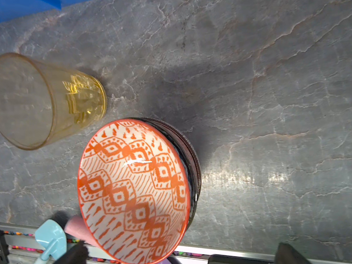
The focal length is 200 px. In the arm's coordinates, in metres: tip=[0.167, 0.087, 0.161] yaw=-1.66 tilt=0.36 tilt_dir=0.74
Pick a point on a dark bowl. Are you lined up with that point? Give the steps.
Dark bowl: at (190, 162)
Where the gripper would land: (213, 158)
Offset right in the image ≈ -0.013 m
Offset up in the image ≈ 0.019 m (as if seen from straight overhead; perspective puts the point's pixel below the landing spot)
Image right, in the arm's axes = (cos(yaw), sin(yaw)) = (cos(-1.66), sin(-1.66)) = (-0.089, -0.996)
Image up, in the arm's axes = (-sin(yaw), cos(yaw)) = (0.996, -0.089)
Move = offset right × image right + offset up × image up = -0.013 × (-0.089, -0.996) + 0.019 × (0.996, -0.089) = (0.020, 0.011) m
Goal = tip + move = (0.167, 0.087) + (0.020, 0.011) = (0.187, 0.098) m
Length of the move = √(0.020² + 0.011²) = 0.023 m
Lined up (within 0.02 m)? 0.023 ≥ 0.02, so no
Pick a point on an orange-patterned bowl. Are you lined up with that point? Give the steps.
Orange-patterned bowl: at (134, 192)
Where the gripper would land: (213, 158)
Offset right in the image ≈ -0.080 m
Offset up in the image ≈ -0.028 m
Image right, in the arm's axes = (cos(yaw), sin(yaw)) = (cos(-1.66), sin(-1.66)) = (-0.089, -0.996)
Image up, in the arm's axes = (-sin(yaw), cos(yaw)) = (0.996, -0.089)
Move = offset right × image right + offset up × image up = -0.080 × (-0.089, -0.996) + (-0.028) × (0.996, -0.089) = (-0.021, 0.082) m
Goal = tip + move = (0.167, 0.087) + (-0.021, 0.082) = (0.146, 0.169) m
Length of the move = √((-0.021)² + 0.082²) = 0.085 m
Lined up (within 0.02 m)? 0.085 ≥ 0.02, so no
